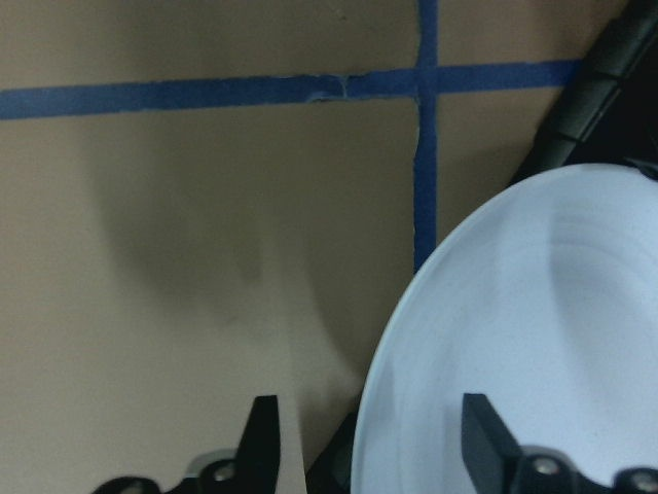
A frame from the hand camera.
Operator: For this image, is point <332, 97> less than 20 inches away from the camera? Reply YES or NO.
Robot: YES
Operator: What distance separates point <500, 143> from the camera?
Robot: around 7.5 inches
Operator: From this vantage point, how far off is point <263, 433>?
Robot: around 5.1 inches
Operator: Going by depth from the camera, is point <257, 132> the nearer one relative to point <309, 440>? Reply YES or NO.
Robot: YES
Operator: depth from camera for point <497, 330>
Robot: around 7.4 inches
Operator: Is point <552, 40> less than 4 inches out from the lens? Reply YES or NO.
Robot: NO
